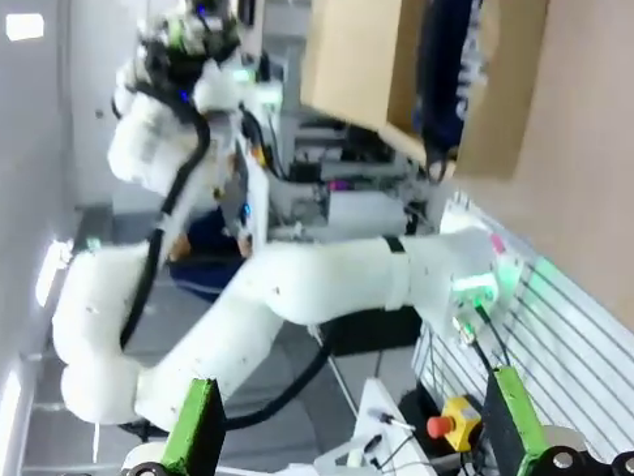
From the camera, how far is the box at pixel x=365, y=34 (millimetres)? Just the number. 644
is pixel x=238, y=180 closer than 2000 mm to the camera
Yes or no? no
Which is closer to the camera if you compare pixel x=483, y=348 and pixel x=138, y=391? pixel x=138, y=391
What's the camera depth reading for pixel x=462, y=214 (millimetres)? Just the number. 841
Is pixel x=48, y=455 less than 4000 mm away from where the picture was taken? Yes or no? yes
Can you estimate how far the box at pixel x=365, y=34 is from pixel x=462, y=214 (millimetres)? Just the number. 374
